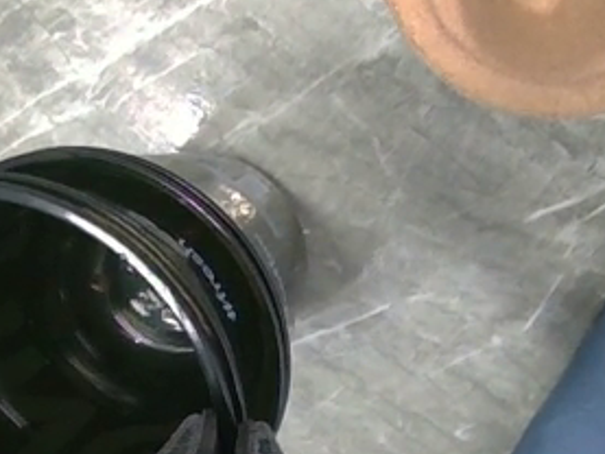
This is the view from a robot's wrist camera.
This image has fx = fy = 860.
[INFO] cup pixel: (5, 374)
